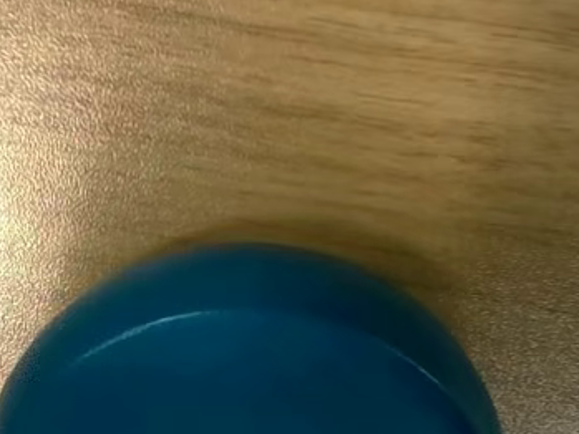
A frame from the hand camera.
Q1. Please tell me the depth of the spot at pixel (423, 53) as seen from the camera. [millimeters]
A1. 80

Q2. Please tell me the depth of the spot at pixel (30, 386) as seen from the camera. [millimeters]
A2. 70

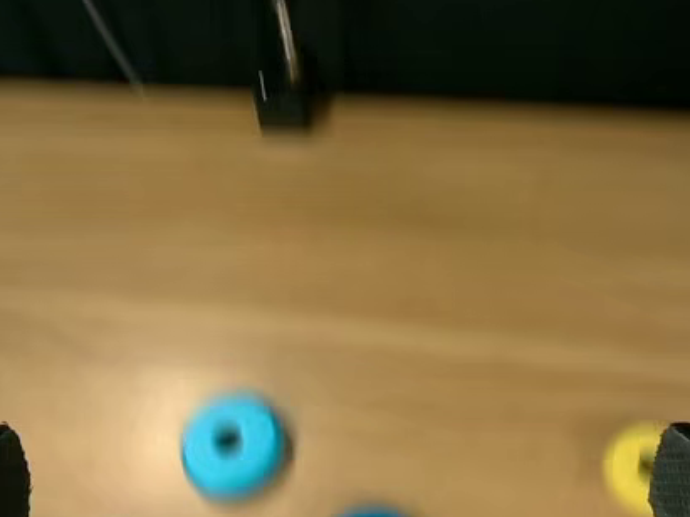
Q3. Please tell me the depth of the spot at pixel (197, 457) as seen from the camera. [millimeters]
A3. 389

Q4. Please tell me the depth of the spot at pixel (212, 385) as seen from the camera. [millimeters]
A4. 435

